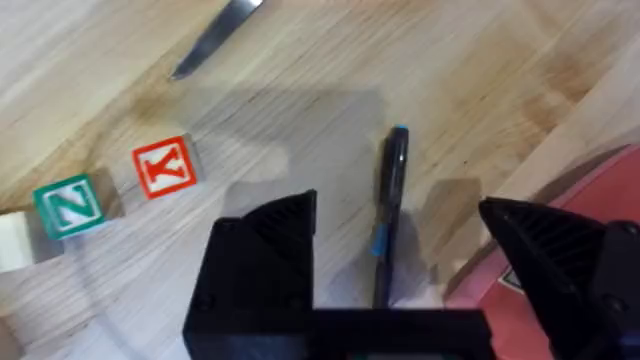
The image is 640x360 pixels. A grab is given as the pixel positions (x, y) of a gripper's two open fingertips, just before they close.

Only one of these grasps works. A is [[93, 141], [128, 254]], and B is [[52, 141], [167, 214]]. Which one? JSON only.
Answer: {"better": "A", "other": "slips"}

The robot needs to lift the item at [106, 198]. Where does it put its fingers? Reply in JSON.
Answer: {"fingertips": [[76, 161], [102, 250]]}

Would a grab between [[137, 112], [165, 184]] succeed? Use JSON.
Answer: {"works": false, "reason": "finger_hits_object"}

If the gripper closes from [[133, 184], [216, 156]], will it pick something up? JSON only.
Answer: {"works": true}

